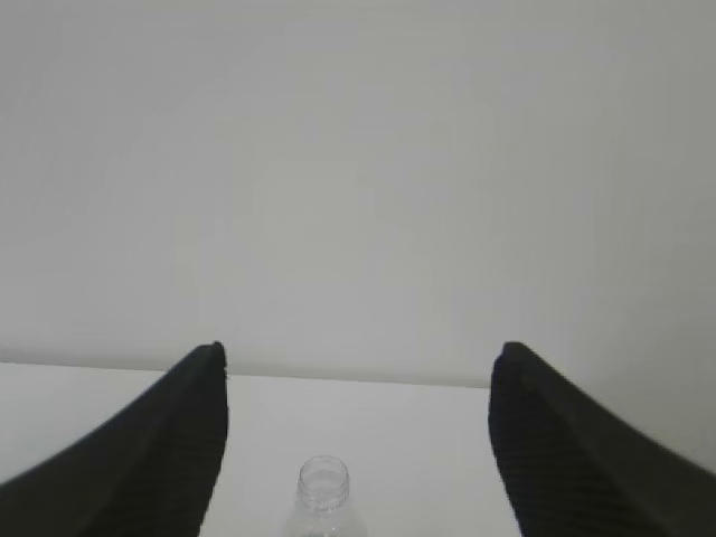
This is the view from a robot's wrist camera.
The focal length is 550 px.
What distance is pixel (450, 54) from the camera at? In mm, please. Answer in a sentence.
The range from the camera to pixel (450, 54) is 459 mm.
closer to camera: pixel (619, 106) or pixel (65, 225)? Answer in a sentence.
Checking pixel (619, 106) against pixel (65, 225), the one with less depth is pixel (619, 106).
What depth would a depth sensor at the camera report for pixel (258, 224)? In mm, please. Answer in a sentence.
The distance from the camera to pixel (258, 224) is 553 mm.
